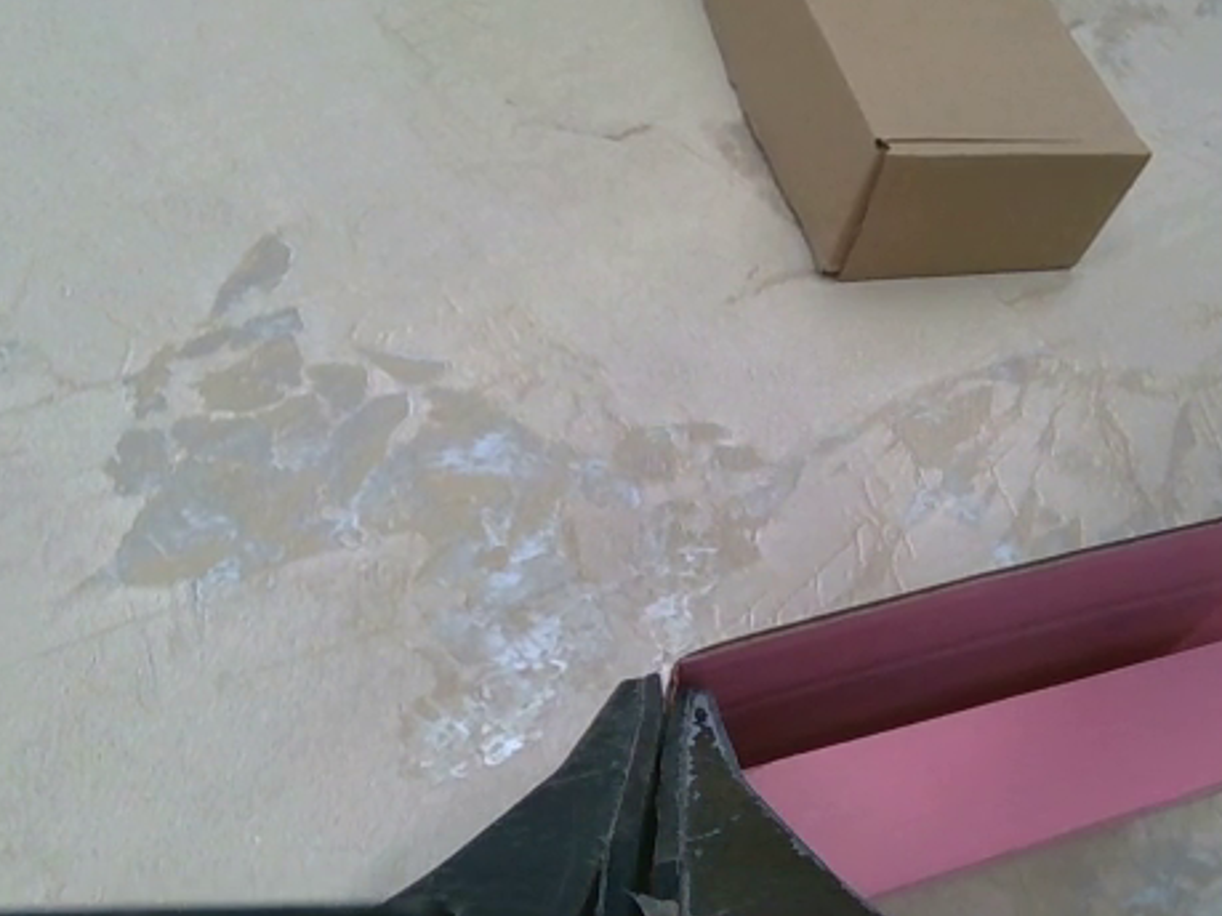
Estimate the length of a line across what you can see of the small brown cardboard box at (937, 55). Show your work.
True size ≈ 10.8 cm
Edges: (759, 143), (1048, 1)
Size in the image = √((1048 − 759)² + (143 − 1)²) = 322 px
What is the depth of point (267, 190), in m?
0.310
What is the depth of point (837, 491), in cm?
29.0
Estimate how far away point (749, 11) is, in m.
0.362
